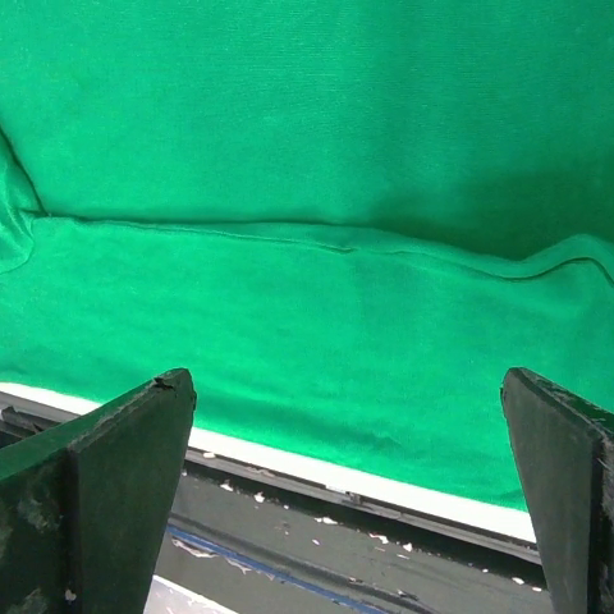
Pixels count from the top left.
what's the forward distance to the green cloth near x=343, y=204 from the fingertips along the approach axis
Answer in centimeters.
Around 9.9 cm forward.

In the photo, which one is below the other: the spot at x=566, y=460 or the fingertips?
The spot at x=566, y=460 appears below the fingertips in the photo.

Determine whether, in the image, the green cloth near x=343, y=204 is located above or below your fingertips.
The green cloth near x=343, y=204 appears above the fingertips in the image.

